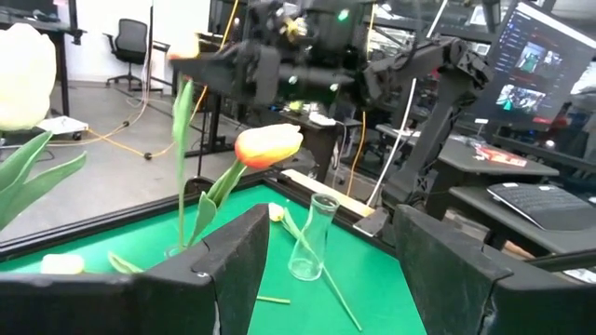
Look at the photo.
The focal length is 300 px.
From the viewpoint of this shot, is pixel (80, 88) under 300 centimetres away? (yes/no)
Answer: No.
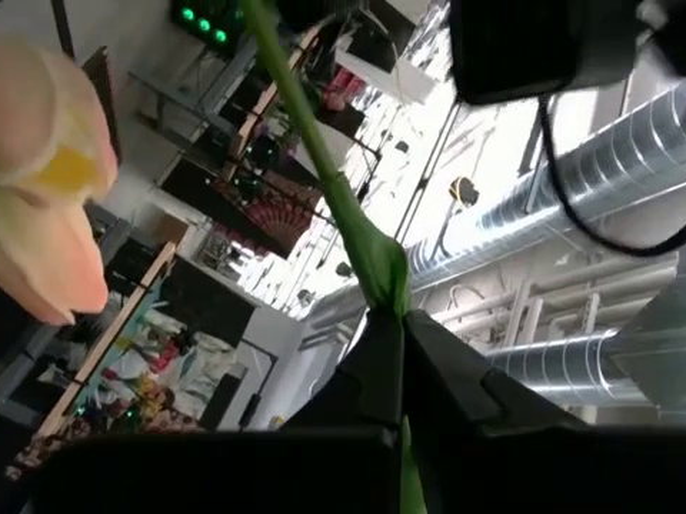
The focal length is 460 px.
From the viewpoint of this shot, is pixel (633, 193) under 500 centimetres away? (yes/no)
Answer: Yes.
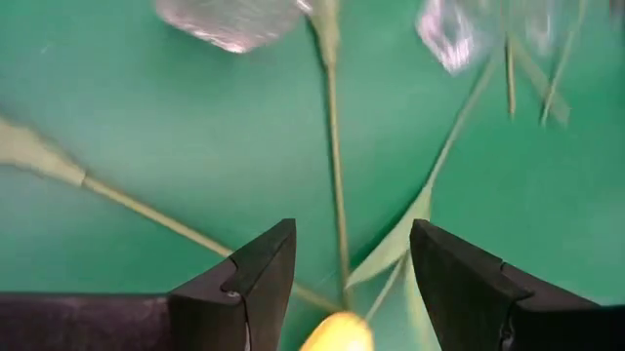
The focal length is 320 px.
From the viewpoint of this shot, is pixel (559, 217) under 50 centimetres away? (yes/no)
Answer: Yes.
